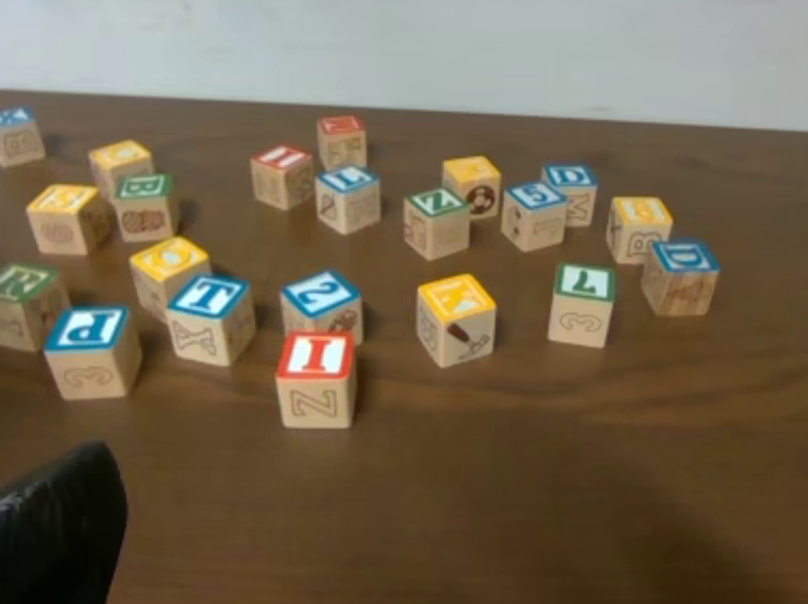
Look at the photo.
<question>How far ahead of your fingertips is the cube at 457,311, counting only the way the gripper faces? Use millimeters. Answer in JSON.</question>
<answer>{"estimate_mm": 215}</answer>
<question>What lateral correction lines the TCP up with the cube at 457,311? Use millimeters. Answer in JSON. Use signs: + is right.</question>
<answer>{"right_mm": -4}</answer>
